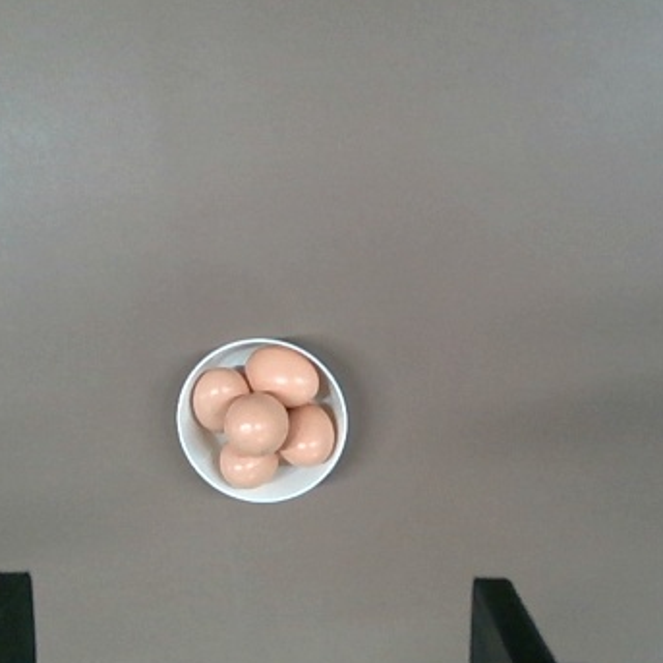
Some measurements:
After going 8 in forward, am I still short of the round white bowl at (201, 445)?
Yes

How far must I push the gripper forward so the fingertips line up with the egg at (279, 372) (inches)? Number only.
13.9

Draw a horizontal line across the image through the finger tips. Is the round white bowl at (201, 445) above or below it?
Above

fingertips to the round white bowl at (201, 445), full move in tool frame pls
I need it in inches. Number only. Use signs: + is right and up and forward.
(-2.4, -2.8, 14.5)

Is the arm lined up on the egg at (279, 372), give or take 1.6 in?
Yes

